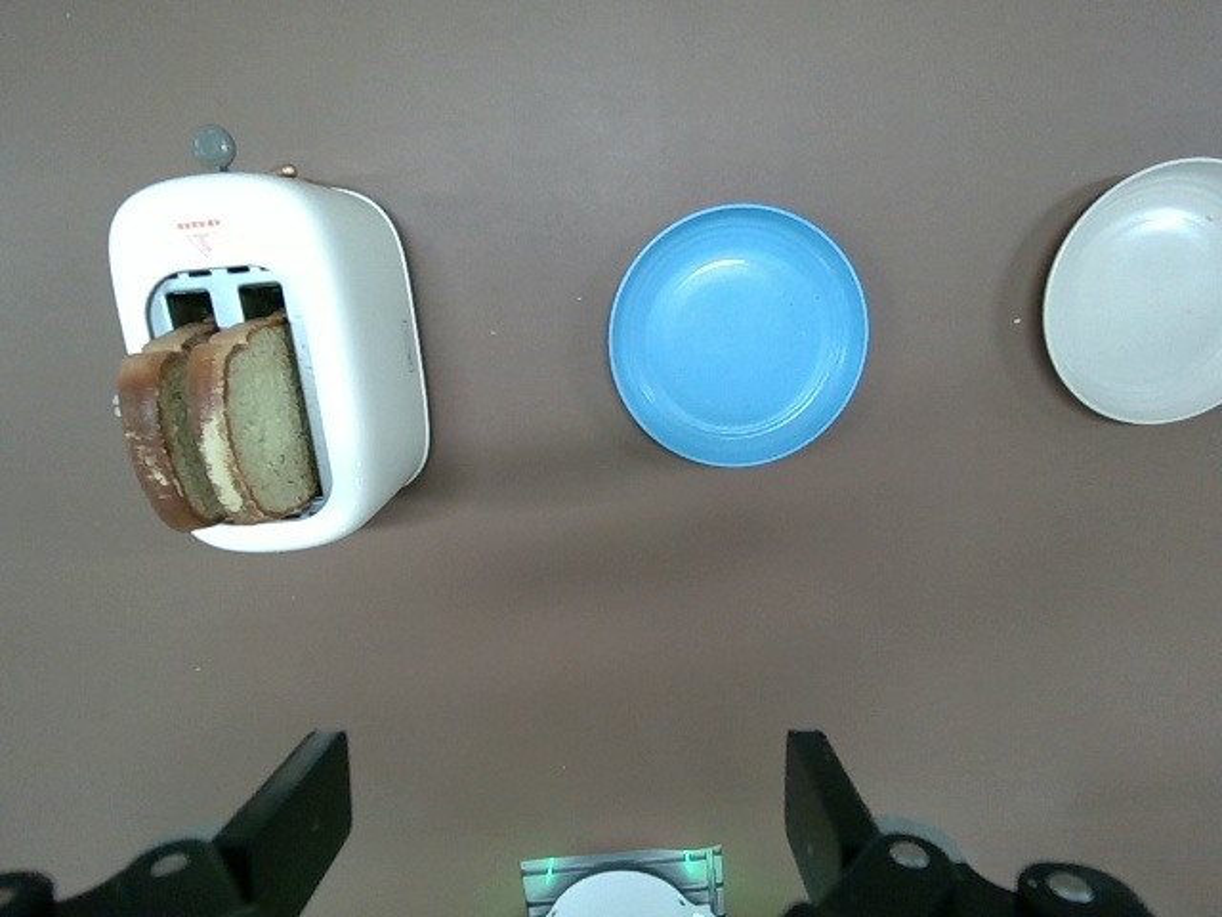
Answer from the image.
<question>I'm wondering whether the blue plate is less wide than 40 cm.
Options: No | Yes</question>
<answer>Yes</answer>
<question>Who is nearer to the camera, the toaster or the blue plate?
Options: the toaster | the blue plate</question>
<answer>the toaster</answer>
